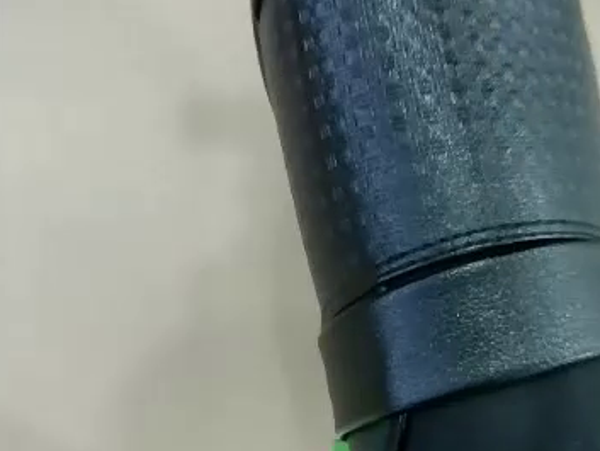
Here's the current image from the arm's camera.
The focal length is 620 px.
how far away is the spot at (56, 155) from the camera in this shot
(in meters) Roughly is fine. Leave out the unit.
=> 0.25
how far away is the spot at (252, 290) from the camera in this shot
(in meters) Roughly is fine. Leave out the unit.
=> 0.27
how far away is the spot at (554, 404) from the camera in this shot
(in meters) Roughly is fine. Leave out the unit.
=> 0.09
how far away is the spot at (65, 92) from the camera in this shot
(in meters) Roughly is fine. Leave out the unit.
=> 0.25
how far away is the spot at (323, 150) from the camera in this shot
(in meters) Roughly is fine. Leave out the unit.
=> 0.11
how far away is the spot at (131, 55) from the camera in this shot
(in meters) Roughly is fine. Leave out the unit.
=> 0.25
